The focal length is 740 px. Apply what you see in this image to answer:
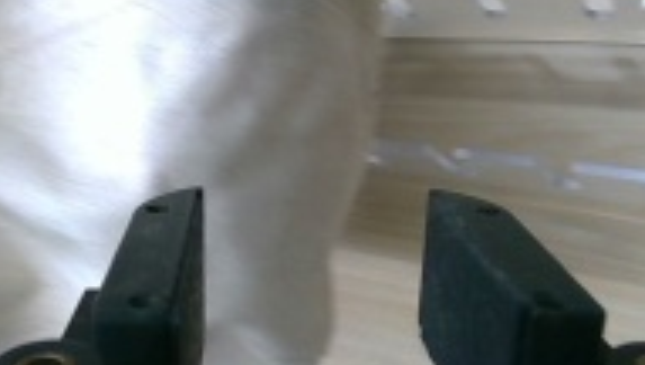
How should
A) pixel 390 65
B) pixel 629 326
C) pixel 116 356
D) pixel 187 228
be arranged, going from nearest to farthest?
pixel 116 356, pixel 187 228, pixel 629 326, pixel 390 65

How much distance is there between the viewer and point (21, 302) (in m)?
0.185

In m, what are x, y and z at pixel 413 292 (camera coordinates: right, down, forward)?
(0.039, 0.048, 0.323)

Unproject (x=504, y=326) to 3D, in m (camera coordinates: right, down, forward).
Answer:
(0.019, 0.016, 0.081)

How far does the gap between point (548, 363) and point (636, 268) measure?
22.4 centimetres

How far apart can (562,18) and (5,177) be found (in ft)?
0.726

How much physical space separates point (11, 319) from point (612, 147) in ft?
0.738

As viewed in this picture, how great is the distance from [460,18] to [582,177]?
0.276 ft

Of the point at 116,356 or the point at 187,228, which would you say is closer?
the point at 116,356

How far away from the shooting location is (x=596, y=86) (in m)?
0.298

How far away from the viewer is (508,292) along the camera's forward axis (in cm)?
8.0

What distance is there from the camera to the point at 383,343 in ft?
1.070

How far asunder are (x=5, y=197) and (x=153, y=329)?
12.5cm

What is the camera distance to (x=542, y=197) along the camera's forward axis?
0.302m

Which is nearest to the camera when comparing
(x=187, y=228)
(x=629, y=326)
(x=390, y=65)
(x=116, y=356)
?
(x=116, y=356)

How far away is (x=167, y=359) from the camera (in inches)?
2.95

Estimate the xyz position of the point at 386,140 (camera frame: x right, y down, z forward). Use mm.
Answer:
(28, -19, 339)

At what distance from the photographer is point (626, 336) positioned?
11.02 inches

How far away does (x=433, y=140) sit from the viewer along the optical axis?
0.327 metres

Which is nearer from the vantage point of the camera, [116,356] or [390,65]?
[116,356]

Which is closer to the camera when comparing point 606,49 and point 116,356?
point 116,356

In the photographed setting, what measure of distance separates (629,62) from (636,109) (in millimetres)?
19

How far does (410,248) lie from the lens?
327mm
